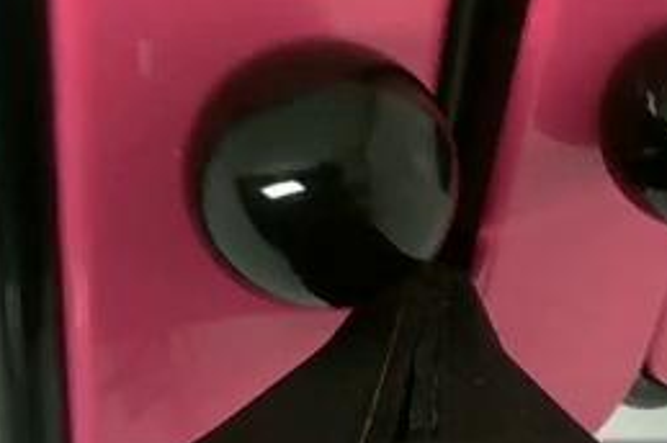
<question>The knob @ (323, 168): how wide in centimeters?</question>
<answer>Around 2.9 cm.</answer>
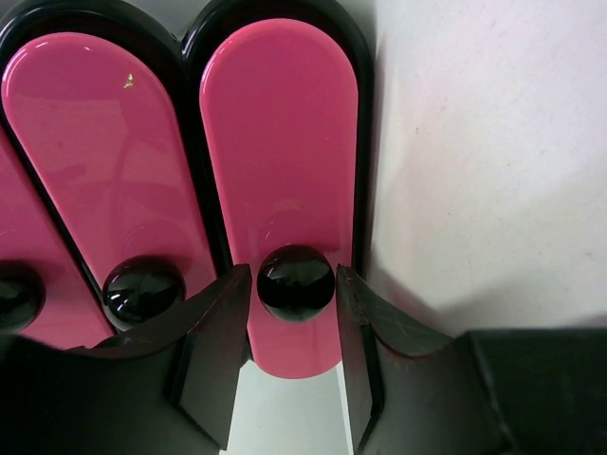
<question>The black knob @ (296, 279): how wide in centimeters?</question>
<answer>Around 3.0 cm.</answer>
